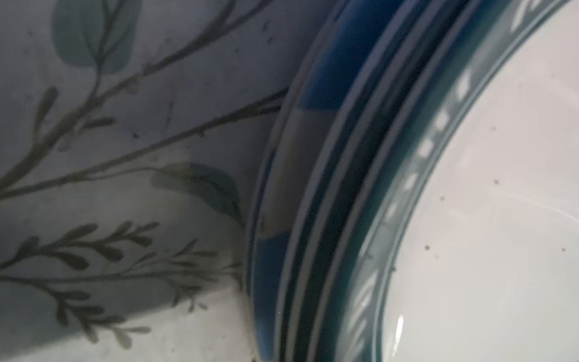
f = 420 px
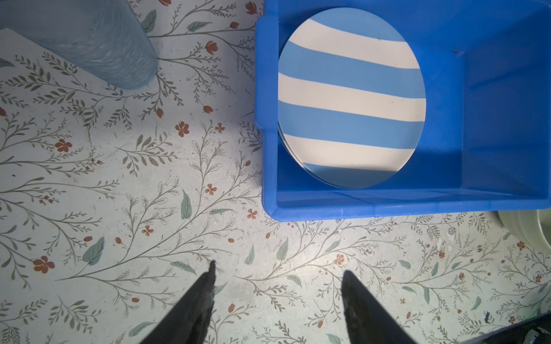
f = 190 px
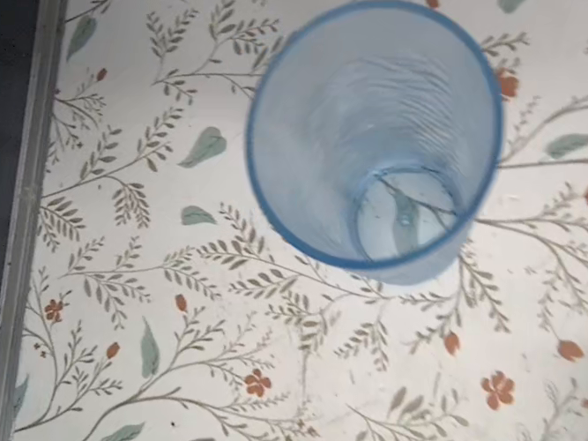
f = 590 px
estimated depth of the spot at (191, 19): 38 centimetres
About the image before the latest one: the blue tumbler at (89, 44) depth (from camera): 14 centimetres
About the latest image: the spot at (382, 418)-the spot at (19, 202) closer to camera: the spot at (382, 418)
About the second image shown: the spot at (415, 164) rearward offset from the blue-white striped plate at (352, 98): 7 centimetres
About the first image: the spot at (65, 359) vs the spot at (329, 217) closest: the spot at (329, 217)
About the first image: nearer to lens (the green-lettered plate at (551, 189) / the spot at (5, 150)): the spot at (5, 150)
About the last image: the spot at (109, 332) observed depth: 36 centimetres
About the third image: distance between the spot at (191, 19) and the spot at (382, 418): 25 centimetres
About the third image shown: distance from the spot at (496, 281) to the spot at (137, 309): 21 centimetres
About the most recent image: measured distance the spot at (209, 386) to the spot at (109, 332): 7 centimetres
